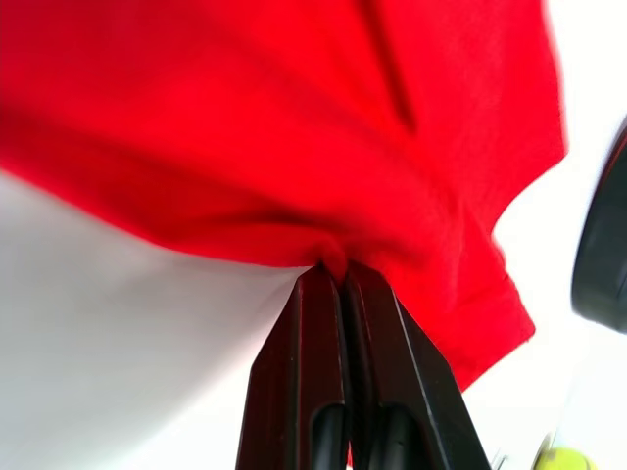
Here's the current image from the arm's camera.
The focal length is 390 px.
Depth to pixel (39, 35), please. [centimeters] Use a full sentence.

From where the picture was taken, pixel (39, 35) is about 7 cm away.

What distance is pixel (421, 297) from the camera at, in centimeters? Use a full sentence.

The depth of pixel (421, 297) is 11 cm.

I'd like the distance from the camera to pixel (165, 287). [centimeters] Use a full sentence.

In this image, the depth of pixel (165, 287) is roughly 8 cm.

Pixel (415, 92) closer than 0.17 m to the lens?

yes

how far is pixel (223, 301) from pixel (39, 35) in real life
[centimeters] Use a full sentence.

Pixel (39, 35) and pixel (223, 301) sit about 6 cm from each other.

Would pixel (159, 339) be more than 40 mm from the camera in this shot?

yes

